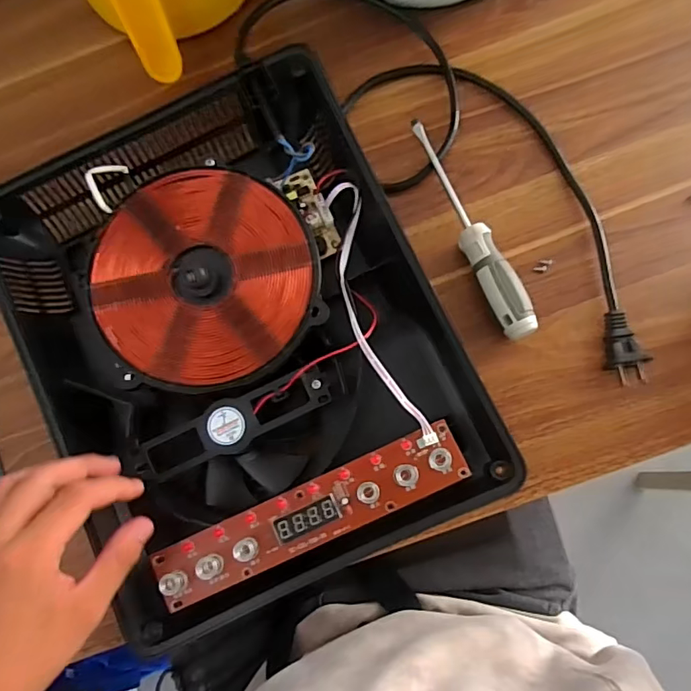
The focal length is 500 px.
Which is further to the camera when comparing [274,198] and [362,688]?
[274,198]

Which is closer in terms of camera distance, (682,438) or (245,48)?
(682,438)

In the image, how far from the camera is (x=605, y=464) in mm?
354

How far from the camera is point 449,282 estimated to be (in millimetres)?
389

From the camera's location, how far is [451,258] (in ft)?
1.29

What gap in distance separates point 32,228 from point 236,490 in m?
0.26

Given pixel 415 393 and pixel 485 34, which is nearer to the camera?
pixel 415 393

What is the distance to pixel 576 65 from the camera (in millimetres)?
437

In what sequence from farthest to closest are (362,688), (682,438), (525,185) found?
(525,185) → (682,438) → (362,688)

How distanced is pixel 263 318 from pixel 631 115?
1.079 ft

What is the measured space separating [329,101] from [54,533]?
0.32 meters

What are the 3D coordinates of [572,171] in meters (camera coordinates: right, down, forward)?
(0.171, -0.127, 0.405)

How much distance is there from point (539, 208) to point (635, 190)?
0.07 metres

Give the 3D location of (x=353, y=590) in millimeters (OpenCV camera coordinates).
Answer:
(8, 245, 473)

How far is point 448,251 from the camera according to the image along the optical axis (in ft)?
1.30

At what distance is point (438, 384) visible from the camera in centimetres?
35.3

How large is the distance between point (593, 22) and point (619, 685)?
1.581 ft

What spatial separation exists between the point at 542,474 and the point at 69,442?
330mm

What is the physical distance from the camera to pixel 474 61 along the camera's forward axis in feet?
1.43

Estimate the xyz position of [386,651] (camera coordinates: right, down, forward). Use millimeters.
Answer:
(29, 218, 331)

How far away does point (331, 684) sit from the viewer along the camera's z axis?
308mm

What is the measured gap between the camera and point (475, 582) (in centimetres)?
45.8

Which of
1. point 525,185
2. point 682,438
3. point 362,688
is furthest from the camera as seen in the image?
point 525,185
